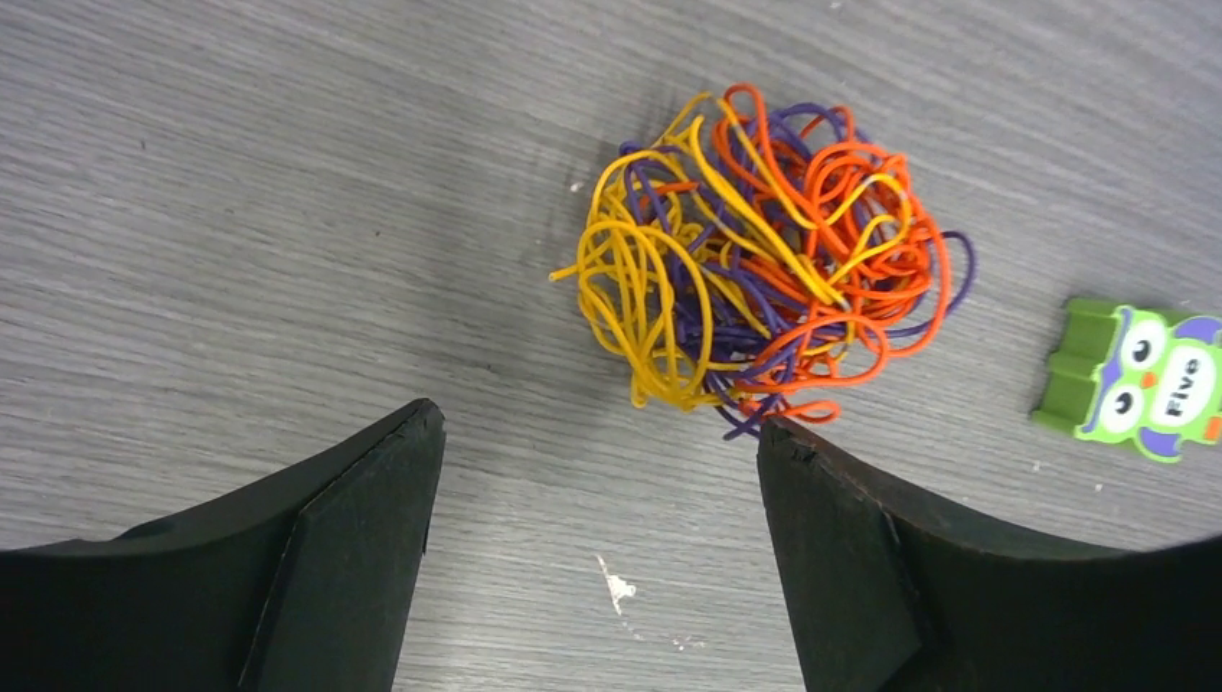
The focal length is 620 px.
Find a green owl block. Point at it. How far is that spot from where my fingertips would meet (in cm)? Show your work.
Where the fingertips would meet: pixel (597, 424), depth ~ 14.9 cm
Green owl block: pixel (1134, 364), depth ~ 21.2 cm
Ahead = object depth - fingertip depth = 21.2 - 14.9 = 6.3 cm
Right of the fingertips ~ 18.4 cm
Down from the fingertips ~ -1.3 cm
Straight-line distance = sqrt(ahead**2 + right**2 + down**2) = sqrt(6.3**2 + 18.4**2 + (-1.3)**2) = 19.5 cm
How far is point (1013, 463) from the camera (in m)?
0.232
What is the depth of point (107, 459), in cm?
16.0
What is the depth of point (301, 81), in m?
0.154
